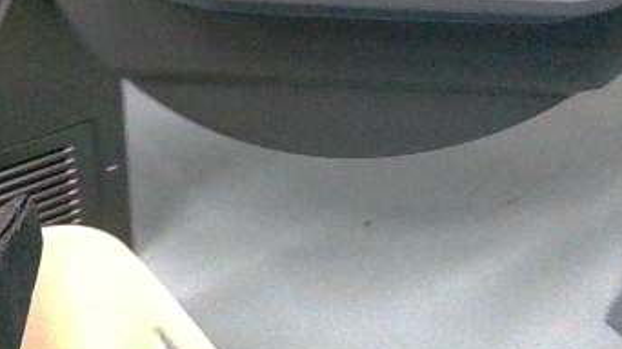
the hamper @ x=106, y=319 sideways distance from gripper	0.12 m left
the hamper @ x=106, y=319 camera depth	0.51 m
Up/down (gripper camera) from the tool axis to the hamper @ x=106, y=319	down
